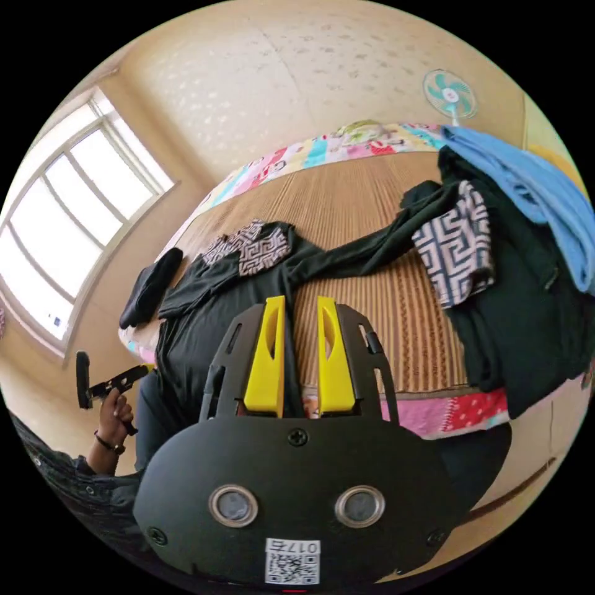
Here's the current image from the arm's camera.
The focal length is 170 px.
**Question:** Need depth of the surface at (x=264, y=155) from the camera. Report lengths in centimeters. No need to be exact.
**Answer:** Roughly 105 centimeters

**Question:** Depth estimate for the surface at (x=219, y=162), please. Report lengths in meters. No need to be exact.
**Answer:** Roughly 1.12 meters

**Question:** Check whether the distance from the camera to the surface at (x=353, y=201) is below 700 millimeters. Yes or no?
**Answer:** Yes

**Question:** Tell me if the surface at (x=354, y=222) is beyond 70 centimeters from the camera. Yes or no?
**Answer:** No

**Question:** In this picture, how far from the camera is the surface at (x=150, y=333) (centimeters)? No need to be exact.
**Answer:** Roughly 44 centimeters

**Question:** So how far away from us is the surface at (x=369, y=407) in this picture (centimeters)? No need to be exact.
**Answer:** Roughly 6 centimeters

